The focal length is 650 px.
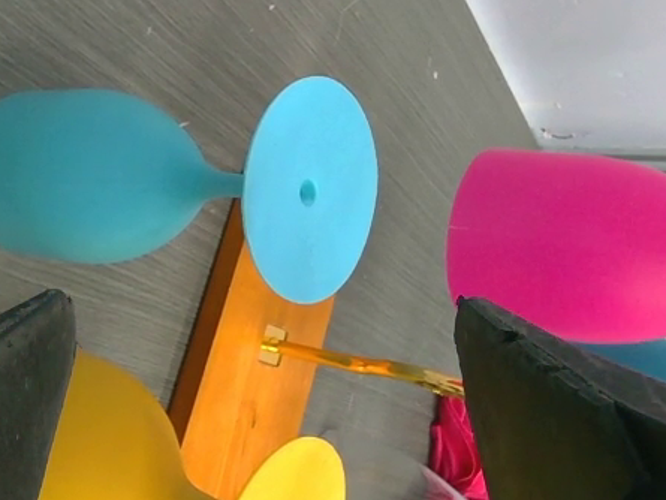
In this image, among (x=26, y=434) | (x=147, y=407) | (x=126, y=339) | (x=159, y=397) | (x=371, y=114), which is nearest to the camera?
(x=26, y=434)

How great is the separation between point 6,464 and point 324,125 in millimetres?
142

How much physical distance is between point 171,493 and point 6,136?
0.524 feet

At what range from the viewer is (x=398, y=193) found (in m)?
0.610

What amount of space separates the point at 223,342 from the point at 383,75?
290 millimetres

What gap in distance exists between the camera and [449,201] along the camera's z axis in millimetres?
707

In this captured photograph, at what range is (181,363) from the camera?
39.7 cm

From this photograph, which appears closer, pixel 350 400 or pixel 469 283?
pixel 469 283

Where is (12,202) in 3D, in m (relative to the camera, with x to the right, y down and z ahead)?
(-0.131, -0.019, 0.253)

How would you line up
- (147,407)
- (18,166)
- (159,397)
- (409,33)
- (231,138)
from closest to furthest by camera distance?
(18,166) → (147,407) → (159,397) → (231,138) → (409,33)

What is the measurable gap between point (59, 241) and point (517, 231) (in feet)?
0.597

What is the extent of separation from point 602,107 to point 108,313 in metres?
0.737

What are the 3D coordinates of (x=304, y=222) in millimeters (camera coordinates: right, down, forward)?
(-10, -9, 214)

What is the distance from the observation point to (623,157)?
958mm

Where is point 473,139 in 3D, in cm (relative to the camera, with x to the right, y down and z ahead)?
(15.8, -12.6, 74.8)

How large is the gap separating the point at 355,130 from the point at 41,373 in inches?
5.53

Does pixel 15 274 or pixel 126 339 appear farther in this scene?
pixel 126 339

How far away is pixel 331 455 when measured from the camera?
0.239 metres

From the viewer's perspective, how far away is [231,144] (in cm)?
41.4

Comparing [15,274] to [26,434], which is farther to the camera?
[15,274]

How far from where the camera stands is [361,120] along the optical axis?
231 mm

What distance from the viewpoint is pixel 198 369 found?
389mm

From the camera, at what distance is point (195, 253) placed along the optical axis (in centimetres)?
39.6
